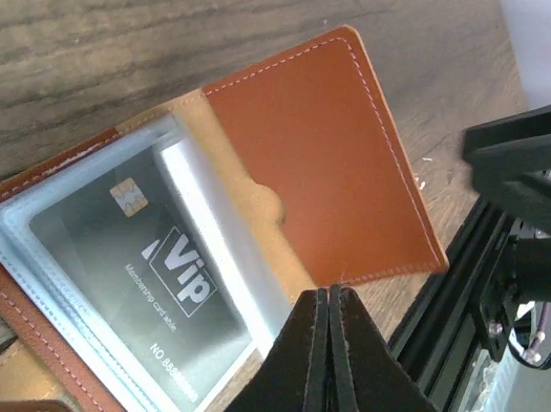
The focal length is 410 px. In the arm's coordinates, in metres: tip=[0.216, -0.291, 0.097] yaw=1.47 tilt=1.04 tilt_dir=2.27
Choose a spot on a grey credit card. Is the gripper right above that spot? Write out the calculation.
Grey credit card: at (144, 270)
Where the gripper would land: (167, 297)
Error right in the picture ≈ -0.010 m
Error up in the picture ≈ 0.009 m
Picture right, in the arm's axes = (cos(yaw), sin(yaw)) = (cos(1.47), sin(1.47)) = (0.101, 0.995)
Picture up, in the arm's axes = (-sin(yaw), cos(yaw)) = (-0.995, 0.101)
Move = error right × picture right + error up × picture up = -0.010 × (0.101, 0.995) + 0.009 × (-0.995, 0.101) = (-0.010, -0.009) m
Goal = tip + move = (0.216, -0.291) + (-0.010, -0.009) = (0.206, -0.300) m
Length of the move = √((-0.010)² + (-0.009)²) = 0.013 m
Lined up (within 0.02 m)? 0.013 < 0.02, so yes
